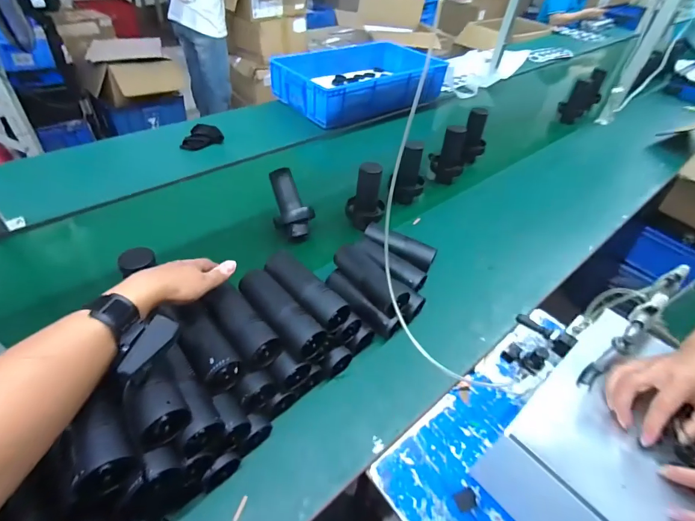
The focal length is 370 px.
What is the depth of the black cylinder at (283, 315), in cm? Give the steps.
Edge pixels: (243, 277), (321, 354)
Physical size ≈ 16.9 cm
Size in the image = √((321 − 243)² + (354 − 277)²) = 110 px
Distance = focal length × physical size / size in the image = 370 × 16.9 / 110 = 56.8 cm
